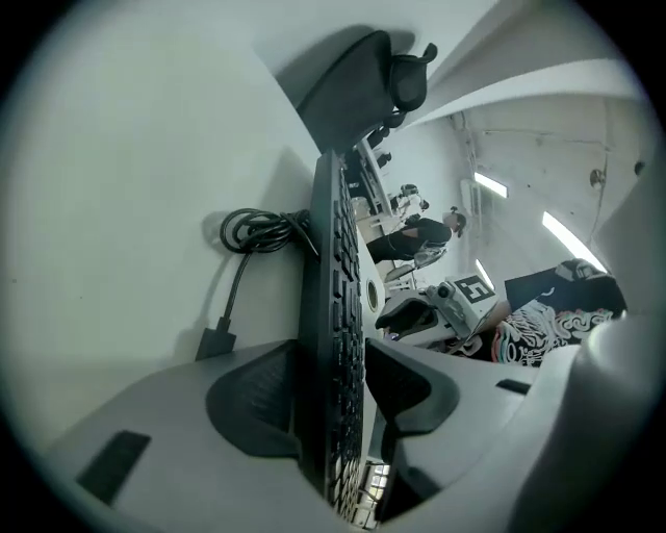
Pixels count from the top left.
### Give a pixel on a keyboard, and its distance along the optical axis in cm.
(335, 313), 9.5 centimetres

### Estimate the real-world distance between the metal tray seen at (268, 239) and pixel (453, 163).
This photo doesn't show any metal tray.

